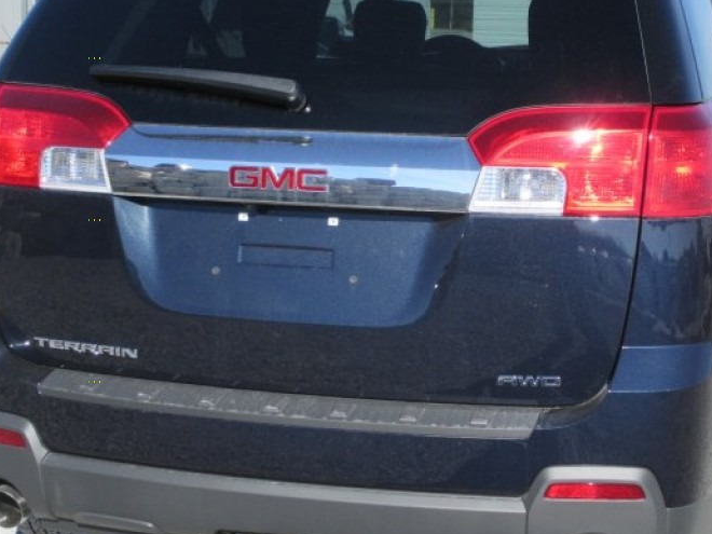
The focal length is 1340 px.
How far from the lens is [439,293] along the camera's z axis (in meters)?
2.81

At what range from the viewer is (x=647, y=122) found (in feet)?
9.08

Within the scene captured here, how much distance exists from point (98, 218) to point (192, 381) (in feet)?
1.38

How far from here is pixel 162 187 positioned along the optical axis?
2970 mm

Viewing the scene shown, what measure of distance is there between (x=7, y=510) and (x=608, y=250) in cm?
159

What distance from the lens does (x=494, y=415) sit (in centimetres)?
281

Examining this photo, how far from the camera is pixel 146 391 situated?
3027mm

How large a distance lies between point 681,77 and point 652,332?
1.80 feet

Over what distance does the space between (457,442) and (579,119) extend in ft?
2.37

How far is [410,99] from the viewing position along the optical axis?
2852 mm

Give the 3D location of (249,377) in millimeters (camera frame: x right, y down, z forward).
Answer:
(-234, 242, 2971)

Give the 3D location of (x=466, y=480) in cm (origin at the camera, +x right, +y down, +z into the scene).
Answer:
(23, 45, 282)

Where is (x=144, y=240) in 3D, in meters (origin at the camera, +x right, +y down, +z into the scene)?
(-0.47, -0.06, 3.01)

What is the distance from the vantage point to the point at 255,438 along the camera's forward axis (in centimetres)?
293

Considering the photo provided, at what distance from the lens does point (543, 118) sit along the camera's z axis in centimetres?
277

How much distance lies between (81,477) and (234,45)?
1.04 m

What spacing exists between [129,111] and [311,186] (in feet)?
1.58

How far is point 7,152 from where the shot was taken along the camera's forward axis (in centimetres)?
315
